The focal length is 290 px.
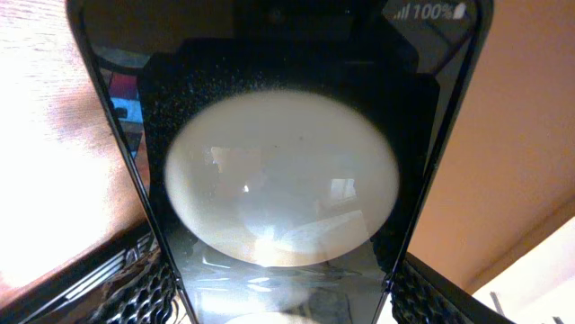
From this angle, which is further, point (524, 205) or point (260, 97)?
point (524, 205)

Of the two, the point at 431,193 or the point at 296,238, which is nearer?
the point at 296,238

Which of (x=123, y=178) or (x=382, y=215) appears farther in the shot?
(x=123, y=178)

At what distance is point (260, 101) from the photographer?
0.200 feet

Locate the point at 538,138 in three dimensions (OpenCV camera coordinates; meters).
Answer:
(0.651, -0.064, 0.749)

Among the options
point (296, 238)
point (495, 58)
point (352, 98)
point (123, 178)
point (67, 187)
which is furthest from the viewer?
point (495, 58)

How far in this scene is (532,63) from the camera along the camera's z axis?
0.70 metres

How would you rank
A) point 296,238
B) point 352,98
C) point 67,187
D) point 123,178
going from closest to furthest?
point 352,98, point 296,238, point 67,187, point 123,178

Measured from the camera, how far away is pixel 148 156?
0.222 ft

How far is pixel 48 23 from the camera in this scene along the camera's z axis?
0.17 m

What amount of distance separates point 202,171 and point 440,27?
2.26 inches

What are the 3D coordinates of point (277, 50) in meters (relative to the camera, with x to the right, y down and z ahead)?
(-0.002, -0.021, 0.056)

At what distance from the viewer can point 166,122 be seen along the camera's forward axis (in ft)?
0.21

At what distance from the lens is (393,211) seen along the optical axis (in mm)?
75

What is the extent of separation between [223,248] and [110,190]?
0.955 feet

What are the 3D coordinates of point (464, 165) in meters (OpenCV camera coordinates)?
(0.501, 0.007, 0.826)

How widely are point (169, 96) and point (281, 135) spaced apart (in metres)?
0.03

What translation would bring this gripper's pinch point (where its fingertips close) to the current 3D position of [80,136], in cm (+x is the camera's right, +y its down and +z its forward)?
(-16.8, -5.5, 14.0)

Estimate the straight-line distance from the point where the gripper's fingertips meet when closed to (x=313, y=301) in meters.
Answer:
0.02

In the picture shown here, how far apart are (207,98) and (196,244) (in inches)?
1.75

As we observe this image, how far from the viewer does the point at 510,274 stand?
0.88 meters

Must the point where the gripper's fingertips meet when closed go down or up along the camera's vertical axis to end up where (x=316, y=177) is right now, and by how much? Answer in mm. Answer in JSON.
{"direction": "up", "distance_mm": 30}

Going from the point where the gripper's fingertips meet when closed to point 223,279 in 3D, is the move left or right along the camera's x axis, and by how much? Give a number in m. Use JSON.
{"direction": "left", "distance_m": 0.020}

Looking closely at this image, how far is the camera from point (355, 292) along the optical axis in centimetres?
9.5

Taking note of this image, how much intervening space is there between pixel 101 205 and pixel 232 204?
1.021 feet

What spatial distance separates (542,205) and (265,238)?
101.0 centimetres

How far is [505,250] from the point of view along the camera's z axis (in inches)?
33.87
